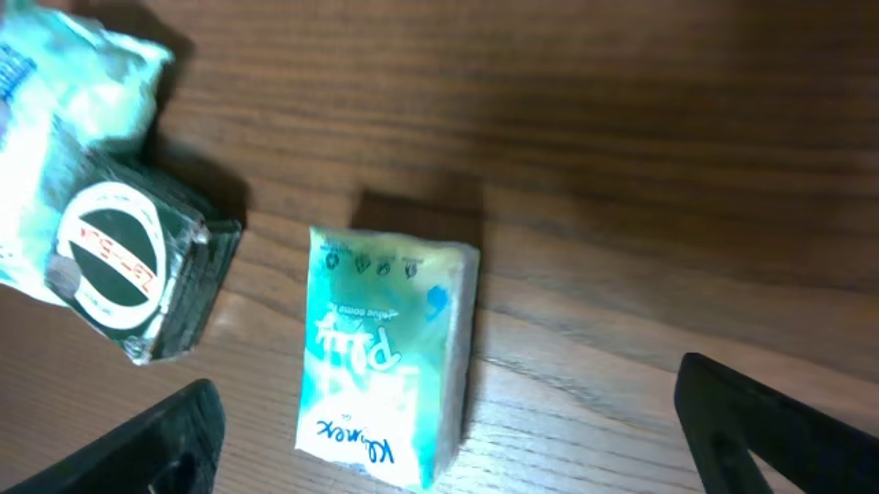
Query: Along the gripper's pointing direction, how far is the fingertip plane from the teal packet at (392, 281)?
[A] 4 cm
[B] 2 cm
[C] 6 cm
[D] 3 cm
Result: [A]
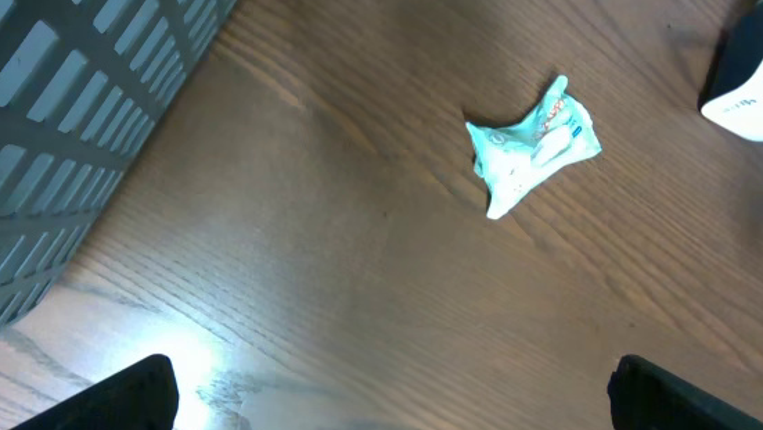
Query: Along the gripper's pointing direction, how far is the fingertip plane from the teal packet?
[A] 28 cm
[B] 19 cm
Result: [A]
